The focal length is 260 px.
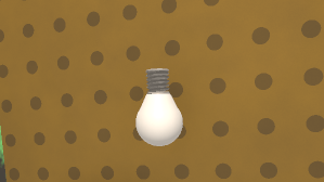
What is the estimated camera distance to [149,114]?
6.85 inches

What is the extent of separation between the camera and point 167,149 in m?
0.20

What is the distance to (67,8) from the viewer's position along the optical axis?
0.23 m

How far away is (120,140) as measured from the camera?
0.697ft

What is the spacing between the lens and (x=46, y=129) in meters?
0.23

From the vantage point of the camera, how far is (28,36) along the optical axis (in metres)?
0.24

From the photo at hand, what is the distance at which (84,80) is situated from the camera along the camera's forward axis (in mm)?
223
